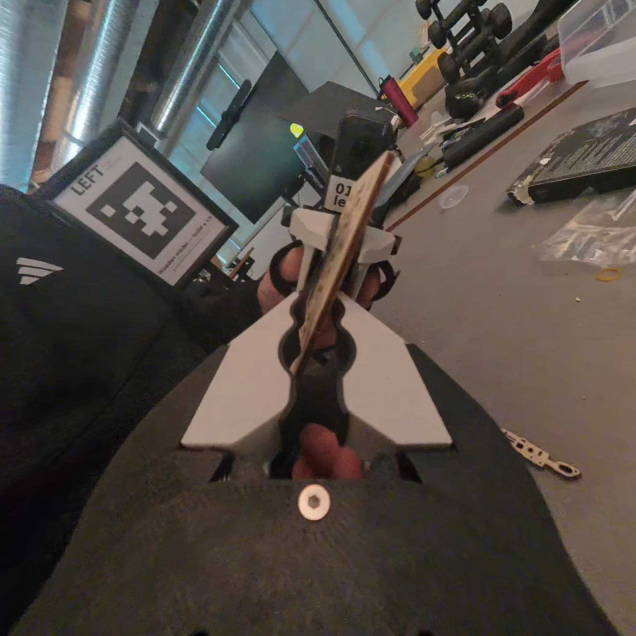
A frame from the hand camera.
Which sits in front relative to the camera, the spot at pixel <536, 0> or the spot at pixel <8, 112>?
Answer: spot at pixel <8, 112>
Can you measure the spot at pixel <258, 375> to the spot at pixel <536, 0>, in m?
Answer: 5.573
What depth would a depth sensor at the camera report for the spot at pixel <14, 588>, in m?
Answer: 0.127
